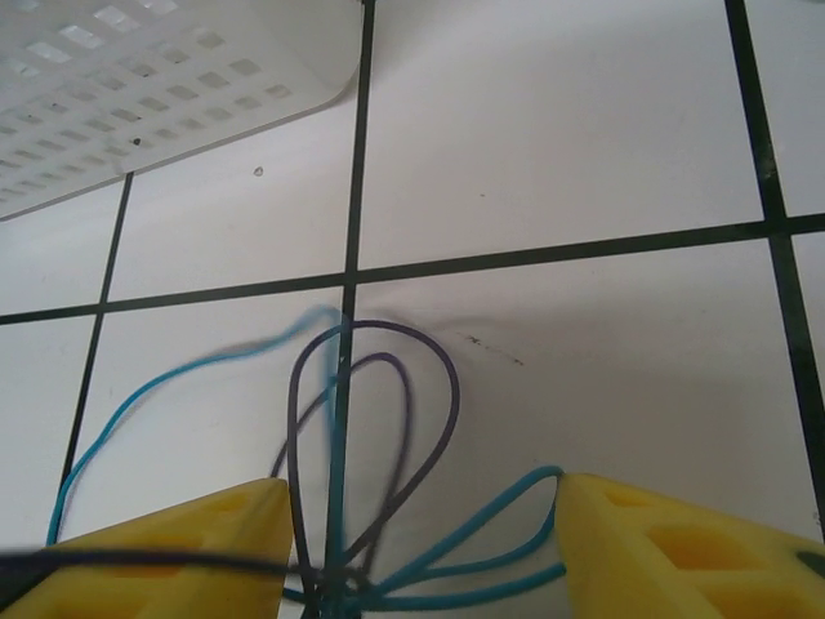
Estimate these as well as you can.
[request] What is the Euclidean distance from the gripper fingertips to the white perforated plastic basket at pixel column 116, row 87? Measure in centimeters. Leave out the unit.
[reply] 13.0
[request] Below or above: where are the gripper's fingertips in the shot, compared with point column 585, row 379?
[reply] below
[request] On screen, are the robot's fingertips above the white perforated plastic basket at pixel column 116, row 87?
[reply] no
